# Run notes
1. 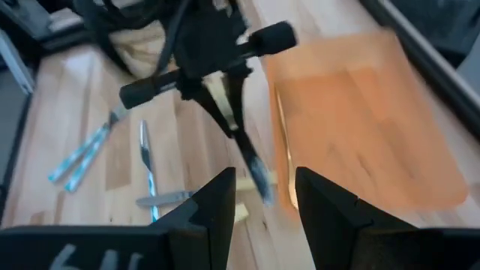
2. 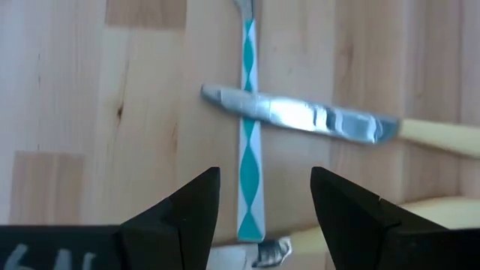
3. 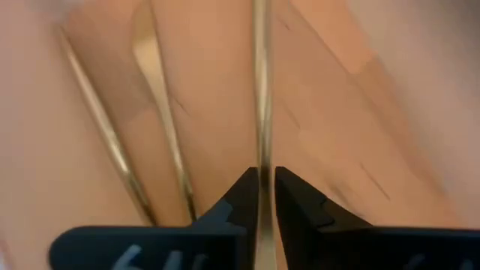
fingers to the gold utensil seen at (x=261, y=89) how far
Around 5.6cm.
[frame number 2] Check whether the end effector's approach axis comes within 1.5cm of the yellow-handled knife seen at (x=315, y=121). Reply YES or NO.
NO.
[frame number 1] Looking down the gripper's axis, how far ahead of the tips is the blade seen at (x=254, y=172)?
Around 12.0cm.
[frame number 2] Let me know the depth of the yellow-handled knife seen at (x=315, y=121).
Around 13.4cm.
